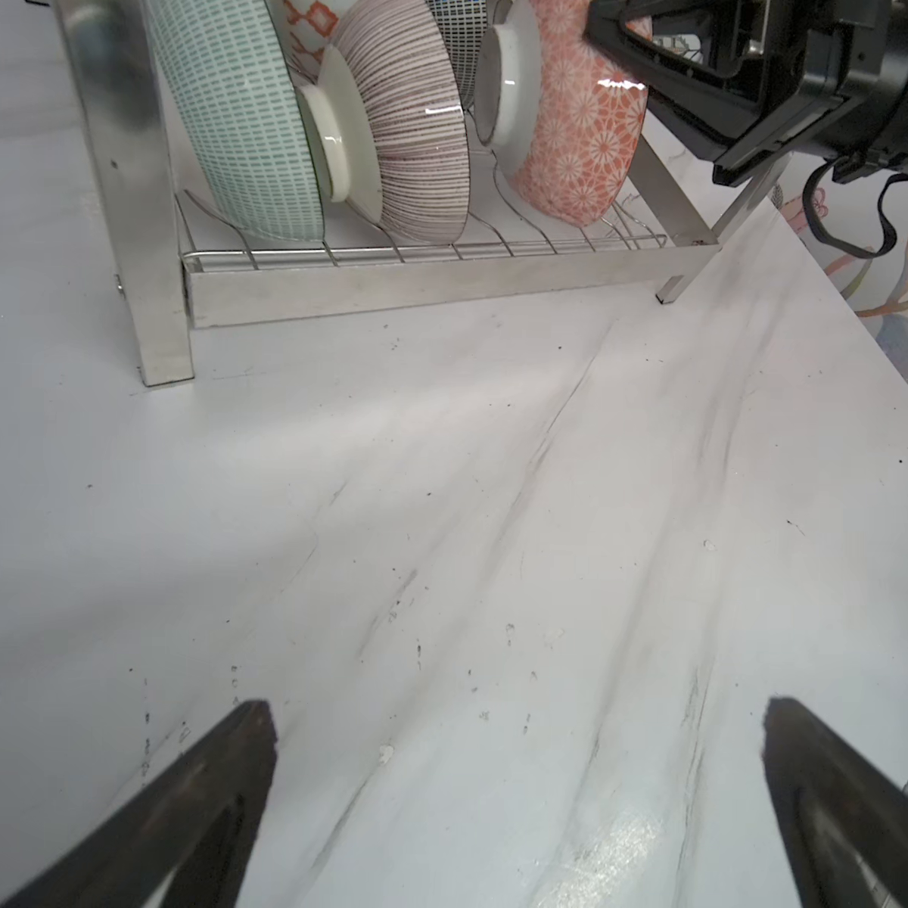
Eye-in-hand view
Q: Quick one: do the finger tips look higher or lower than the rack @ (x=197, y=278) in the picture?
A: The finger tips are lower in the picture.
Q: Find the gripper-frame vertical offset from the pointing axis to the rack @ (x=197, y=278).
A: Estimate: 2.1 inches up.
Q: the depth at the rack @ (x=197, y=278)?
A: 7.7 inches.
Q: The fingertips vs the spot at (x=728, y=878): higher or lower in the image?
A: The fingertips are higher in the image.
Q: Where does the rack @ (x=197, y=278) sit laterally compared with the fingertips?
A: 4.8 inches left to line up with the rack @ (x=197, y=278).
